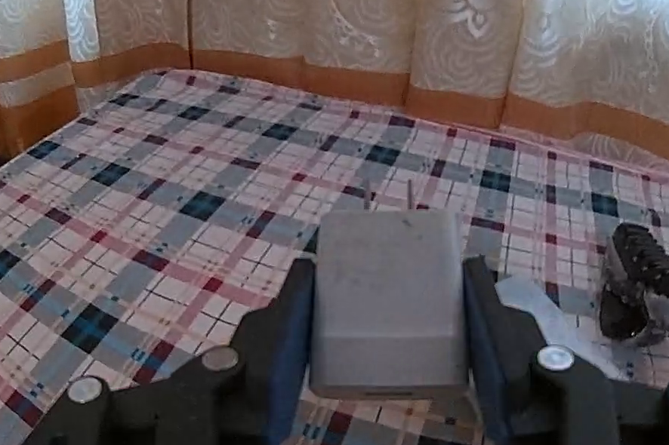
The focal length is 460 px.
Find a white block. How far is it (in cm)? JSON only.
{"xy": [386, 304], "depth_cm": 10.5}
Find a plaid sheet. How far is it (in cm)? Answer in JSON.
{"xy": [160, 243], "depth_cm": 23.0}
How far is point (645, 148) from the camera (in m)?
0.383
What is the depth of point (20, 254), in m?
0.198
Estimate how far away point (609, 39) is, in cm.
35.9
